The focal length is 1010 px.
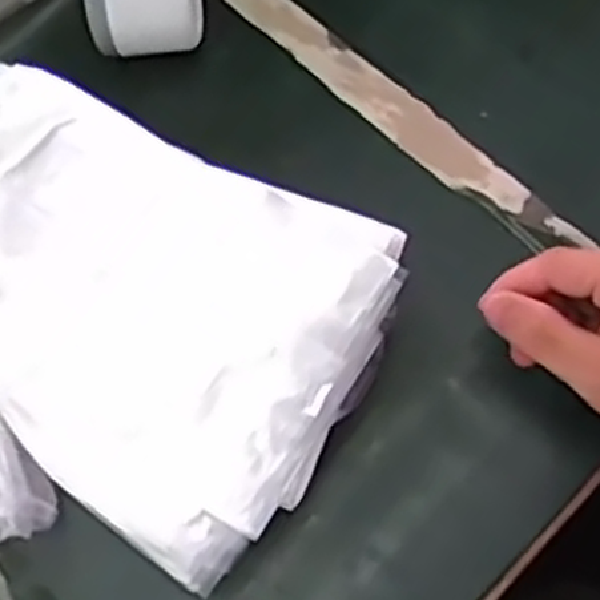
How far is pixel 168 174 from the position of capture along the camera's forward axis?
19.21 inches

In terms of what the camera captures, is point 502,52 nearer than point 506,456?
No

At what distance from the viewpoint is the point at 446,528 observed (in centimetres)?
45.6

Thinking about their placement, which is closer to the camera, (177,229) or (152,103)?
(177,229)

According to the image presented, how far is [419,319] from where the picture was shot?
1.632 ft

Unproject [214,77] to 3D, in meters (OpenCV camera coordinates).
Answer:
(-0.047, -0.124, 0.560)

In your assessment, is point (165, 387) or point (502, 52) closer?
point (165, 387)

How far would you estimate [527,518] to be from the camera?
17.88 inches

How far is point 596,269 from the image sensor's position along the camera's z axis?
0.428 meters

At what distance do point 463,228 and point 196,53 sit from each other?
7.09 inches

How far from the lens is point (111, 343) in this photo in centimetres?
45.3

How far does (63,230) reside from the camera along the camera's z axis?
47.6 cm

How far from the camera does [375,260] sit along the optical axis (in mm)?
463

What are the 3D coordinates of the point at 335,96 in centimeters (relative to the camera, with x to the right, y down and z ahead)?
(2.0, -11.2, 55.3)

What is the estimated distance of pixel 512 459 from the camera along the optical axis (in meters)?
0.468

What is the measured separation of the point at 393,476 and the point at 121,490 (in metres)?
0.120

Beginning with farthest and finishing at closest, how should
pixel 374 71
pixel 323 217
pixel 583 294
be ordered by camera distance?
1. pixel 374 71
2. pixel 323 217
3. pixel 583 294

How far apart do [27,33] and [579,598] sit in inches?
20.53

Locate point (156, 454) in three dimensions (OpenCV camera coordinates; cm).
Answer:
(-5.9, 6.3, 43.7)

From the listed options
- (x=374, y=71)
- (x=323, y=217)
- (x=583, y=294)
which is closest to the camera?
(x=583, y=294)

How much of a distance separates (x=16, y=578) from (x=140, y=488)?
8.0cm

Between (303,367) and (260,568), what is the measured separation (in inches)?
3.59

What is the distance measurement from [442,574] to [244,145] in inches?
9.67
